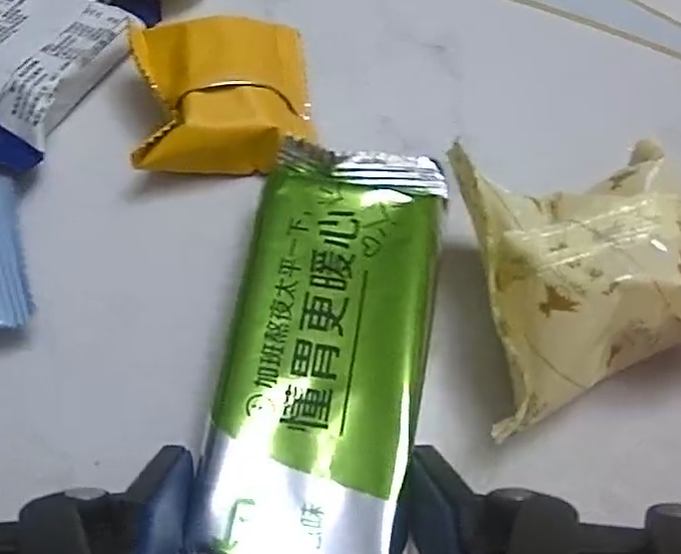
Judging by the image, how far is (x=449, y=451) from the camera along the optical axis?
177mm

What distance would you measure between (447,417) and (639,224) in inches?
2.58

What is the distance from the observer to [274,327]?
0.151 metres

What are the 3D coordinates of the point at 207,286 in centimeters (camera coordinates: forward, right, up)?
(19.3, -3.5, -0.2)

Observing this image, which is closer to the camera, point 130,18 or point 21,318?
point 21,318

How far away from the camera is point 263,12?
24.7 cm

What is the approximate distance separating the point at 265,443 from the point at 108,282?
0.077 meters

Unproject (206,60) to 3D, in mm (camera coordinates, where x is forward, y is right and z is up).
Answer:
(203, -37, 61)

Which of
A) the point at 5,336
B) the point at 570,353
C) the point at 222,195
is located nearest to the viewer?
the point at 570,353

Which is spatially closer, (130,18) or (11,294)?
(11,294)

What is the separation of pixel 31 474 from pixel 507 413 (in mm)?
118

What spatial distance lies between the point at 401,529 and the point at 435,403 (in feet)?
0.177

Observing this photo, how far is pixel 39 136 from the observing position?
0.651ft

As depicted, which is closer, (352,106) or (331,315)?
(331,315)

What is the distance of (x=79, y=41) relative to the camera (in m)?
0.214

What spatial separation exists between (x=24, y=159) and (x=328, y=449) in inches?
4.85

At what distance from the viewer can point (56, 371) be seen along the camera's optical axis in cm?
17.8

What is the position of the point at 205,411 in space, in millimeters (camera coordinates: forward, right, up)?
(177, -32, -32)

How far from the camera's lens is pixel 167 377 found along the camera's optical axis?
0.180 metres

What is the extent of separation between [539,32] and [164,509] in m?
0.214

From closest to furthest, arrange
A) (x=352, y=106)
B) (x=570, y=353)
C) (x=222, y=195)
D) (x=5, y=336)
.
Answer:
(x=570, y=353)
(x=5, y=336)
(x=222, y=195)
(x=352, y=106)

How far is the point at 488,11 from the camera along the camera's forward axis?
25.7 cm

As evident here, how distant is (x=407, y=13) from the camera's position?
253mm
